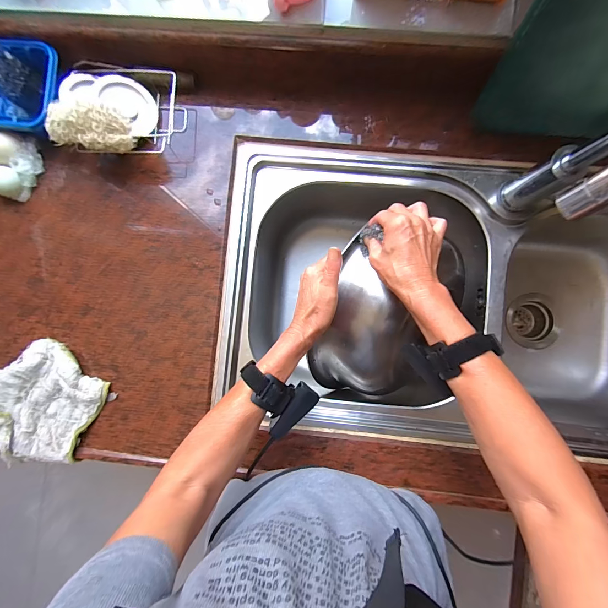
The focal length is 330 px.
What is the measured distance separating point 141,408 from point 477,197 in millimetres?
597

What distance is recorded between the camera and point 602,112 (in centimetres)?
42.9

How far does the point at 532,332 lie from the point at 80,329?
850 millimetres

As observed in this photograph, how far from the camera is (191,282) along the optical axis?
0.488m

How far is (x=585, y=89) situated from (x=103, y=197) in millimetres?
668

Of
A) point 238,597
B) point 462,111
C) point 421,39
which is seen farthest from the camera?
point 462,111

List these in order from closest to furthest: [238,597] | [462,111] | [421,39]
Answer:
[238,597] → [421,39] → [462,111]

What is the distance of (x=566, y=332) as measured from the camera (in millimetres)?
652

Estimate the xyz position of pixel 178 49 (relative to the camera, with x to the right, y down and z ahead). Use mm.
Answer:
(-172, -348, 453)

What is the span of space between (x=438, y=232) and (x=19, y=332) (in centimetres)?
61.3

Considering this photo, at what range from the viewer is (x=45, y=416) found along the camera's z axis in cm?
48.4

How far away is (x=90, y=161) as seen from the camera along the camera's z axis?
50.2 centimetres

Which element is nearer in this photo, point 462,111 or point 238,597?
point 238,597

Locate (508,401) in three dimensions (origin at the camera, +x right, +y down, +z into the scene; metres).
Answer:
(0.173, 0.082, 0.271)

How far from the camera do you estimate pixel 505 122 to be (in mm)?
466

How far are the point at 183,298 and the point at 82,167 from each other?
261 millimetres

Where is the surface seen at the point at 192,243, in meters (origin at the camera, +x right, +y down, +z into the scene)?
(-0.166, -0.090, 0.490)

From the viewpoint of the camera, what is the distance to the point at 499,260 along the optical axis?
49.6 cm

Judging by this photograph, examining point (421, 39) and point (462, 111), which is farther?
point (462, 111)

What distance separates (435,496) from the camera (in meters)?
0.453

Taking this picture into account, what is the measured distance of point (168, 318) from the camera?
19.11 inches

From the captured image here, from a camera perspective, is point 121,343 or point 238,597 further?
point 121,343

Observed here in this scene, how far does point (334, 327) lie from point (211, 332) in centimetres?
18.2
